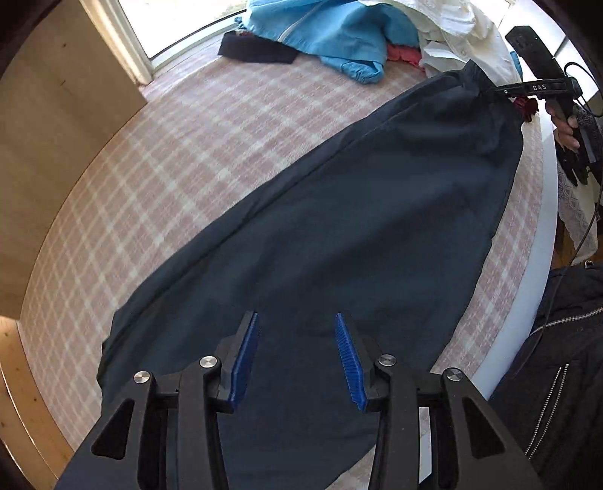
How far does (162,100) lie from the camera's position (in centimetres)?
26.7

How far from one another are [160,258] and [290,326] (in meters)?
0.159

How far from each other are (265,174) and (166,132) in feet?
0.566

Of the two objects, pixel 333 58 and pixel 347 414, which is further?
pixel 333 58

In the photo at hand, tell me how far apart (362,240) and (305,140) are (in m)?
0.131

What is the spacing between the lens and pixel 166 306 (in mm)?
203

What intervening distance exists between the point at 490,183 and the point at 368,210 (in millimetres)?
198

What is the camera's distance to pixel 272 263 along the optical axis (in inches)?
8.26

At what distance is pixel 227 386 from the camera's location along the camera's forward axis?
6.5cm

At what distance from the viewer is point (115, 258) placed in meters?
0.227

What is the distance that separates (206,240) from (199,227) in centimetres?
2.2

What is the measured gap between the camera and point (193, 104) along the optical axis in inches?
10.27

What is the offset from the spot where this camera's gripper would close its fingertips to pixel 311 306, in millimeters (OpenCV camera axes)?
(12, 10, 74)

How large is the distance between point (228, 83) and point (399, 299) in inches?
14.47

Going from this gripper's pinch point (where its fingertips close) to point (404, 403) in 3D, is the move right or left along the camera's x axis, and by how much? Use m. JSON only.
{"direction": "right", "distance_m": 0.032}

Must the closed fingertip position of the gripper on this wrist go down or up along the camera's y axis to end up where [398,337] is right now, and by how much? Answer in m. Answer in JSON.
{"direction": "down", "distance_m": 0.042}

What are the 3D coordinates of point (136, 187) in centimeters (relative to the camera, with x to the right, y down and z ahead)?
(-20.8, -8.8, 23.9)

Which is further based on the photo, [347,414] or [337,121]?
[337,121]

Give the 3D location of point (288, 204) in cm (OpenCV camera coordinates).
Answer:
(-0.9, -5.0, 22.0)

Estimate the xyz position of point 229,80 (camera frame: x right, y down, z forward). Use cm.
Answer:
(-10.4, -26.7, 26.8)

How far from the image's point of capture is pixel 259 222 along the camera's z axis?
217 millimetres

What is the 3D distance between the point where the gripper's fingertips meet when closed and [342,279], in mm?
88

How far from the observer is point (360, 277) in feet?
0.682

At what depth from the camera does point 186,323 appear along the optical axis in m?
0.200

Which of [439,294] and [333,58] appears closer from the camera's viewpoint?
[439,294]
